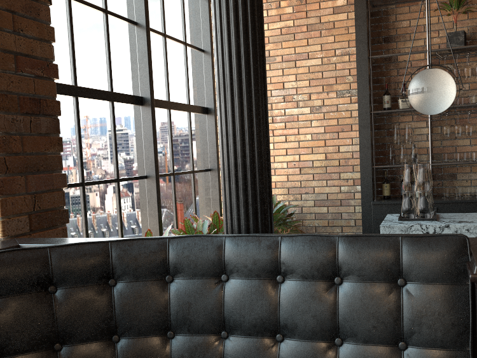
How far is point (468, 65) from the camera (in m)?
5.571
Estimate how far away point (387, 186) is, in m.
6.041
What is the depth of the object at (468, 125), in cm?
581.7
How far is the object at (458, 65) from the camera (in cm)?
565.1
